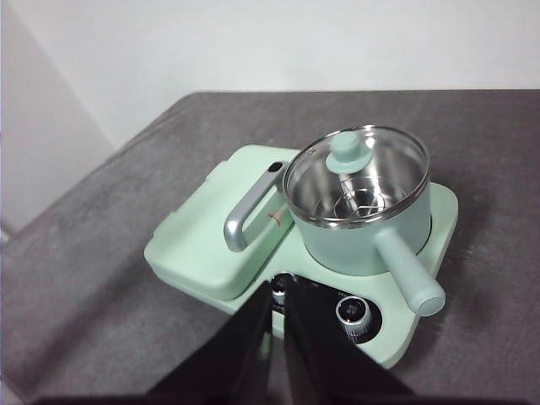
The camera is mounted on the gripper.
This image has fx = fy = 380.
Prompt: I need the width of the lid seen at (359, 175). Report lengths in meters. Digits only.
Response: 0.097

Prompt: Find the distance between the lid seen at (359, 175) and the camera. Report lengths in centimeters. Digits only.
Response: 41.7

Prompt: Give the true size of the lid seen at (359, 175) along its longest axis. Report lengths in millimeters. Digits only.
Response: 151

